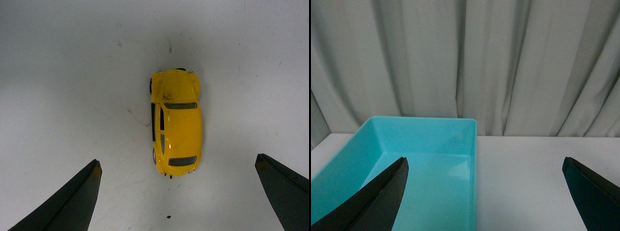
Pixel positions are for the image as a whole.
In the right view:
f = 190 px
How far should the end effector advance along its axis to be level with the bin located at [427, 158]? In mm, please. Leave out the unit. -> 280
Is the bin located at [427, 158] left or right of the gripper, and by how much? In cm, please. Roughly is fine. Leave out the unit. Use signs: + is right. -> -10
